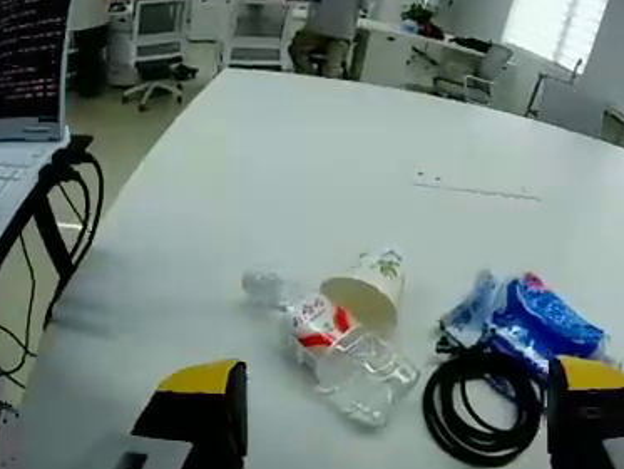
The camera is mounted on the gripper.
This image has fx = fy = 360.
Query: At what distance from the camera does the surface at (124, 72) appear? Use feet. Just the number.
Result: 9
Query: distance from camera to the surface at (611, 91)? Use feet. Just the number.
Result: 7
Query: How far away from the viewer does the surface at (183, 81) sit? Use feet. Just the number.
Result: 10
